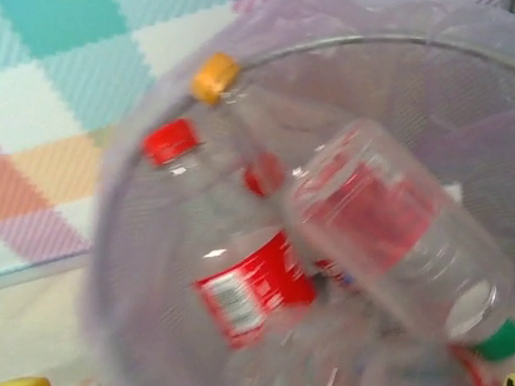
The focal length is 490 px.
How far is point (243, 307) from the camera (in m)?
0.269
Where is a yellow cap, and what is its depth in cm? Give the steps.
Position in the image: (219, 70)
Opposite edges: (198, 98), (231, 57)
Apparent size = √((231 - 198)² + (98 - 57)²) = 53 px
Physical size ≈ 3.0 cm
Depth = focal length × physical size / apparent size = 490 × 3.0 / 53 = 27.7 cm
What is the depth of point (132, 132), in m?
0.281
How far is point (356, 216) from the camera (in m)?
0.245
